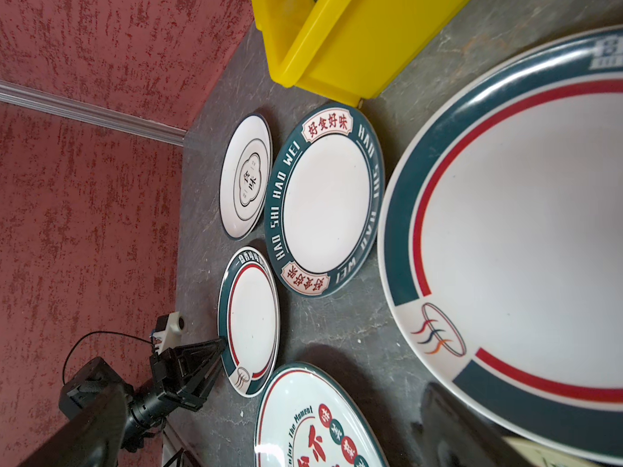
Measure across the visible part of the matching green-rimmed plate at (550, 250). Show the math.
Physical size ~ 18.0 cm
Edge pixels: (540, 46), (540, 442)
Size in the image = 442 - 46 = 396 px
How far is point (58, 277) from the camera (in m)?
0.724
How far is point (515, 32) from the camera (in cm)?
17.8
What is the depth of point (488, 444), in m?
0.065
